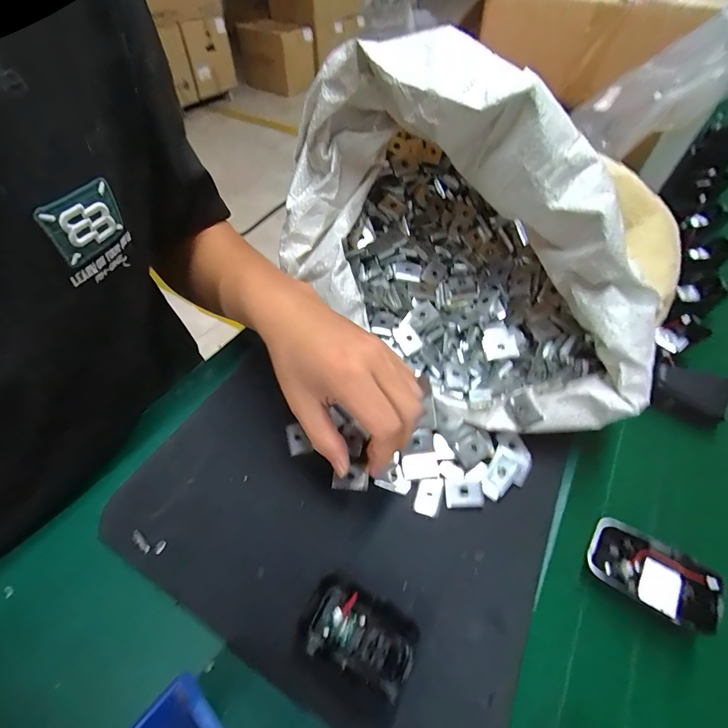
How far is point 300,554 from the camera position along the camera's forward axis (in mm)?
256

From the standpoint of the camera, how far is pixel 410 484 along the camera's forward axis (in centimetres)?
28.7

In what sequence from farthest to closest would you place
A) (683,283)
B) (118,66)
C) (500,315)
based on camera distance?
(683,283) > (500,315) > (118,66)

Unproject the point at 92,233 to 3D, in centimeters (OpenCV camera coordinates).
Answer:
(-15.1, -7.3, 20.3)

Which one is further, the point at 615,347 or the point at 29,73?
the point at 615,347

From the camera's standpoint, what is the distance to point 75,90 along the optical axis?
0.181 m

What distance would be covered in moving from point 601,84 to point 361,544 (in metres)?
0.669

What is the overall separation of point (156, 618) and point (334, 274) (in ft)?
0.943

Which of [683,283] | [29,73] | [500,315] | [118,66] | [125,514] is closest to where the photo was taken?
[29,73]

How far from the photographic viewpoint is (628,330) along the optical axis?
259 millimetres

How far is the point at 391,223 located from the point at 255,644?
1.248 feet

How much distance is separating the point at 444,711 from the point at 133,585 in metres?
0.216

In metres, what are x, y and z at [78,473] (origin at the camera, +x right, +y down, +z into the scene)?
(-0.232, 0.089, 0.295)

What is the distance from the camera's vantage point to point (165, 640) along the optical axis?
0.234 metres

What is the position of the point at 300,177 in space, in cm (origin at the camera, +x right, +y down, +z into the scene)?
(-6.0, -17.4, 34.1)

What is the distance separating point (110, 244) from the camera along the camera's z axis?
21.7cm

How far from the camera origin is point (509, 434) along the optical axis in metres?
0.308

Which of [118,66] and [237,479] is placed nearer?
[118,66]

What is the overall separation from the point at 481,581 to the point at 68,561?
29.2 centimetres

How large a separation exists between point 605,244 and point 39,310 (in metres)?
0.349

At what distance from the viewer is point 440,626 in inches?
9.26

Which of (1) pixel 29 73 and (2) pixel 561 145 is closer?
(1) pixel 29 73

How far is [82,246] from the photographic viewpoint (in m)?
0.198
